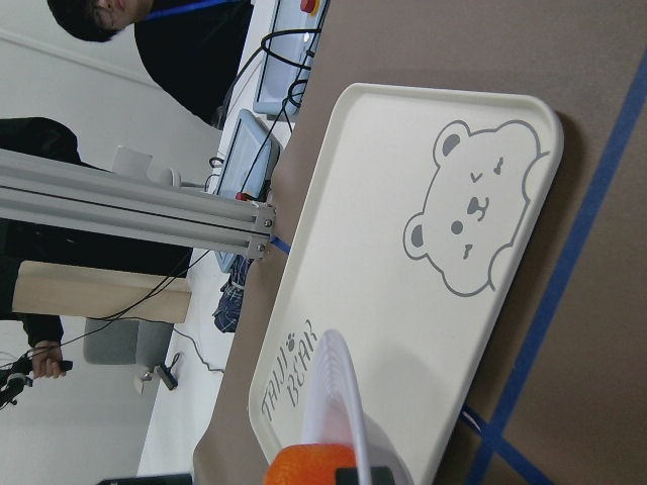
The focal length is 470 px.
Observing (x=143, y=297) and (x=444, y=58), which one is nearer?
(x=444, y=58)

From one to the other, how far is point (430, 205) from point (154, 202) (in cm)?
31.4

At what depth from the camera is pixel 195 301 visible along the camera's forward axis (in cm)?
119.9

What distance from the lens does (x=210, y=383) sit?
99.5 cm

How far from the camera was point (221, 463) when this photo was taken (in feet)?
1.990

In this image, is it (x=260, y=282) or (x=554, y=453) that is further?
(x=260, y=282)

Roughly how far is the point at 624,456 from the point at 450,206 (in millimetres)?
174

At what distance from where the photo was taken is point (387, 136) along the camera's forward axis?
0.403 meters

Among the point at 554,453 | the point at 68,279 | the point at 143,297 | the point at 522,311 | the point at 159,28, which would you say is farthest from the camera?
the point at 159,28

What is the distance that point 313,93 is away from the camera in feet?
1.793

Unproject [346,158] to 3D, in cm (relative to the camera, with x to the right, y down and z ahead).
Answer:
(2.1, -8.1, 45.8)

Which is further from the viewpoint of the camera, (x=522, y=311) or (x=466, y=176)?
(x=466, y=176)

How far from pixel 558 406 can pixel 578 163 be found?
0.129 meters

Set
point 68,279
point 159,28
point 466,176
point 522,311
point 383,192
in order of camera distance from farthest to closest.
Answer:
point 159,28 > point 68,279 > point 383,192 > point 466,176 > point 522,311

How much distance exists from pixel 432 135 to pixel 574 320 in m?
0.173

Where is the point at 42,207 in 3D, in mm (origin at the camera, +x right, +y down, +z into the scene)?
(-280, -33, 464)

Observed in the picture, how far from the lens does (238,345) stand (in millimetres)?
623

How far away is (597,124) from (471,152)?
0.274ft

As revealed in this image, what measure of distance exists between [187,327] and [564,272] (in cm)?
111.3

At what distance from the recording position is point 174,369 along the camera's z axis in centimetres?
126.2

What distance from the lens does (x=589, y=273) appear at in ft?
0.777

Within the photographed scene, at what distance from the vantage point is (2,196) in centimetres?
44.2

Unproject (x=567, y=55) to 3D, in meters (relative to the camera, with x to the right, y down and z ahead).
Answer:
(0.139, -0.107, 0.267)
